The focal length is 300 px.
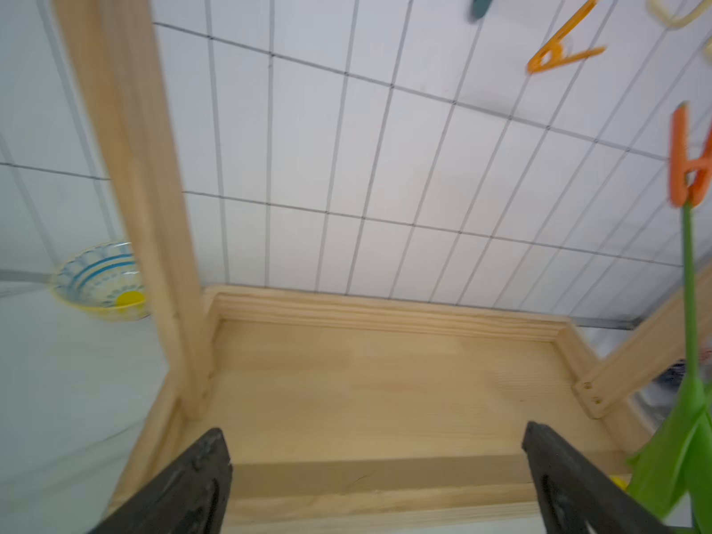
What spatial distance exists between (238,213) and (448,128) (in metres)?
0.268

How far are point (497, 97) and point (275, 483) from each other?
1.451ft

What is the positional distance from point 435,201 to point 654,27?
28.4 cm

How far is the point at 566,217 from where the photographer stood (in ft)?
1.486

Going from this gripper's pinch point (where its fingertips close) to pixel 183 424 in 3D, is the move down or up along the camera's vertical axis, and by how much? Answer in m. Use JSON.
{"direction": "down", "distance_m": 0.089}

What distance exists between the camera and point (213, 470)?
89mm

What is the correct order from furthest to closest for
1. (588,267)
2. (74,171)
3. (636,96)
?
(588,267)
(636,96)
(74,171)

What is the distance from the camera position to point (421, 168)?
1.219 feet

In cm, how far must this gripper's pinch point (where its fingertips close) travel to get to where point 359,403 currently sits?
26.9

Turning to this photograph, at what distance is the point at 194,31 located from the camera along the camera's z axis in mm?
274

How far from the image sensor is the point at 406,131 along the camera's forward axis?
0.341 metres

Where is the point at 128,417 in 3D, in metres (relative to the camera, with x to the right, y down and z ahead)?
(-0.213, 0.133, 0.293)

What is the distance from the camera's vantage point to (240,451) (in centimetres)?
29.0

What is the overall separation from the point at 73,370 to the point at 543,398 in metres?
0.550

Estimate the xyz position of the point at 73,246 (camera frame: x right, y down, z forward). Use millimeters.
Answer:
(-330, -22, 369)

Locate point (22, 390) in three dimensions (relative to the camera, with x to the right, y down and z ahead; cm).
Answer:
(-30.6, 10.6, 29.1)

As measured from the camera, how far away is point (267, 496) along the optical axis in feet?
0.882

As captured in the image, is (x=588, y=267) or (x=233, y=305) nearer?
(x=233, y=305)

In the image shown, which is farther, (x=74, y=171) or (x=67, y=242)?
(x=67, y=242)

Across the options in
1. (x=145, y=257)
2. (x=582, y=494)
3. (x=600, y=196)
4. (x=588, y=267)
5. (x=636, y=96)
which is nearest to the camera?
(x=582, y=494)

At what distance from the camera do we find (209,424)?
300mm

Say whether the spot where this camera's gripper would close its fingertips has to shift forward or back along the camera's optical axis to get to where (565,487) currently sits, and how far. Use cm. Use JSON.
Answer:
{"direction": "back", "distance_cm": 2.3}

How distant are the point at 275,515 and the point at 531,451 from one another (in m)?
0.257

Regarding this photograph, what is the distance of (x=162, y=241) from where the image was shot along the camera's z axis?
0.195 meters

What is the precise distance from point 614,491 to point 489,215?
1.353 feet

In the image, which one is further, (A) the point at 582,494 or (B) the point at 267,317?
(B) the point at 267,317

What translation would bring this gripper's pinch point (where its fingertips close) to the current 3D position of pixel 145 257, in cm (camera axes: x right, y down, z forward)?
(-13.4, -5.6, 9.7)
